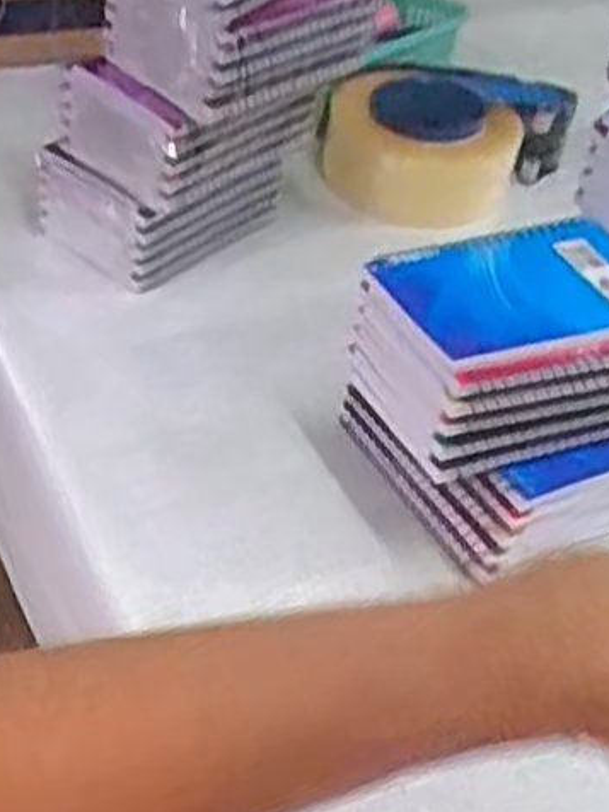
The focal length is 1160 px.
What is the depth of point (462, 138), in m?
0.747
